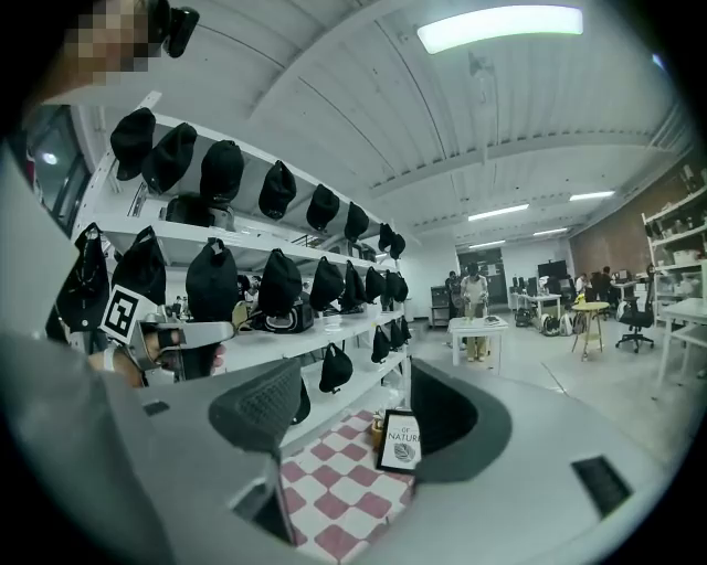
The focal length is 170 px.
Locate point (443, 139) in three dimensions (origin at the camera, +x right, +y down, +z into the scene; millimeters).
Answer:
(1058, -1646, 1441)

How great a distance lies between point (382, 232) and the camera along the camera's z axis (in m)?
1.341

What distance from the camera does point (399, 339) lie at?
1264mm

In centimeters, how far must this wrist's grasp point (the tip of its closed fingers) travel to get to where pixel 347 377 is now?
70.7

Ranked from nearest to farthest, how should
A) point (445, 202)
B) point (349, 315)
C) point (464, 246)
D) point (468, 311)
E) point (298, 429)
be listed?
1. point (298, 429)
2. point (349, 315)
3. point (468, 311)
4. point (445, 202)
5. point (464, 246)

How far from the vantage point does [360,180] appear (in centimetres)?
224.3

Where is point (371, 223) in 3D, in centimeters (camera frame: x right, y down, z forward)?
(16.6, -49.6, 138.4)

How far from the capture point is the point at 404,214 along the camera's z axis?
336.8 cm

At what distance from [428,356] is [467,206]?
122.95 inches

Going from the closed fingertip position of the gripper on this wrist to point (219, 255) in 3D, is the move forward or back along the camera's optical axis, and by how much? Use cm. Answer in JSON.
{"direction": "forward", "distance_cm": 29.3}

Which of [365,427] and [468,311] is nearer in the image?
[365,427]

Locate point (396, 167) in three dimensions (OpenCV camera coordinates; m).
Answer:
(0.595, -1.558, 1.977)

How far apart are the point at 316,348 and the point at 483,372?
229.6cm

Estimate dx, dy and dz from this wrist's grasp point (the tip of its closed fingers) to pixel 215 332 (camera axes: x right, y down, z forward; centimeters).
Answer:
(-17.6, 1.7, 7.4)

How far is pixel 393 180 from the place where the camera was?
2.211 metres

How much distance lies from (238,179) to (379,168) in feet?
6.857

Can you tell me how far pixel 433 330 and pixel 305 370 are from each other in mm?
4049

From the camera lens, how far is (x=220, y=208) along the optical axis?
572mm

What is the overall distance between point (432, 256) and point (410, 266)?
2.332 feet

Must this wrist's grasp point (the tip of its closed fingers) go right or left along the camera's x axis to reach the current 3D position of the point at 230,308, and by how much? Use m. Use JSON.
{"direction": "left", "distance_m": 0.360}

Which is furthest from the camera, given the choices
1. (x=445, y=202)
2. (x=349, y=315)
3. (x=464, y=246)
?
(x=464, y=246)

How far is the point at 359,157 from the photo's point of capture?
1789 millimetres

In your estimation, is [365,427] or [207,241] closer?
[207,241]

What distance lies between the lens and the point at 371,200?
107.63 inches

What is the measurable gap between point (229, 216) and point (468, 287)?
2.844 meters

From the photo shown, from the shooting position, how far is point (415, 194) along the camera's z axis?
2.631 meters
